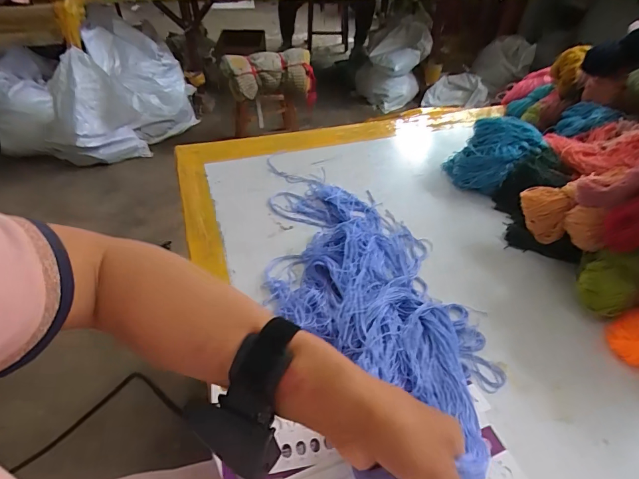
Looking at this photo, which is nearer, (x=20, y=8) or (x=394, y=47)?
(x=20, y=8)

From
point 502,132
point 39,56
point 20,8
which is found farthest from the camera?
point 39,56

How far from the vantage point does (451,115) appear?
0.895 meters

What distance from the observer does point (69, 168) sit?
2015 millimetres

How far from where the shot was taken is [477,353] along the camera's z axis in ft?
1.471

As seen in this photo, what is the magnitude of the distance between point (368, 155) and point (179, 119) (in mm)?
1735

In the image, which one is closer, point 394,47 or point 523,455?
point 523,455

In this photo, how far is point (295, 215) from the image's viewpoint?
0.631 meters

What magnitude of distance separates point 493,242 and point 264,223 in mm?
358

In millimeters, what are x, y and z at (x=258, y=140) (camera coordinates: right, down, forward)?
(-132, -212, 832)

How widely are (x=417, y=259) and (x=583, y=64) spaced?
1.940 ft

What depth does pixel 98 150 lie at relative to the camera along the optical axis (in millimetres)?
1783

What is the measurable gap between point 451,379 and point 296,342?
0.686ft

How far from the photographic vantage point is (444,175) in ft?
2.416

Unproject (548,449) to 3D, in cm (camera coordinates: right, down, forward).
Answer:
(22.3, 20.5, 37.7)

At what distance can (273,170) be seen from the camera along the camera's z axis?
718mm

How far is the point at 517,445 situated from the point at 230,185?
0.553 meters

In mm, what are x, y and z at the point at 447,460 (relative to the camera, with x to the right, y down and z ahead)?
(82, 141, 247)

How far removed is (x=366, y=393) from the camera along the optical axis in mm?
252

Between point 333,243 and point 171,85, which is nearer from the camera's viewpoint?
point 333,243

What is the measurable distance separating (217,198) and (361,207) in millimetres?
243

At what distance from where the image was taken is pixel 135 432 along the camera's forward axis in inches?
40.40

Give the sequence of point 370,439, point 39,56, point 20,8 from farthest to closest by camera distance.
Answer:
1. point 39,56
2. point 20,8
3. point 370,439
